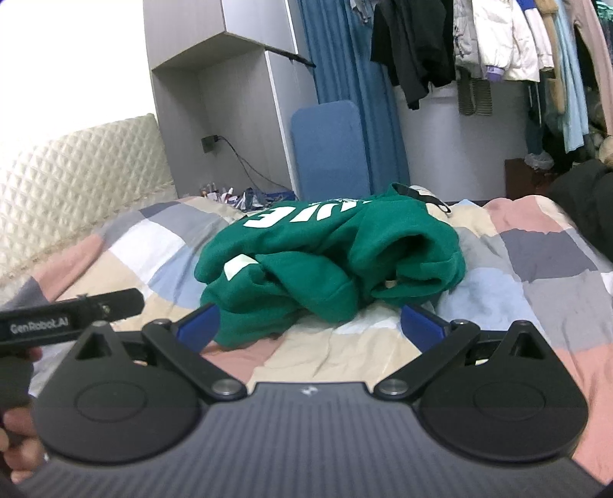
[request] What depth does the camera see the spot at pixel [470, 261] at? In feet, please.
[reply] approximately 1.4 feet
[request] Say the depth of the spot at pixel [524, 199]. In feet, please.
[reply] approximately 1.9 feet
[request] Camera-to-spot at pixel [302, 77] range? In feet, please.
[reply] approximately 5.4 feet
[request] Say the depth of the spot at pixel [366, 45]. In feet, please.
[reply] approximately 5.6 feet
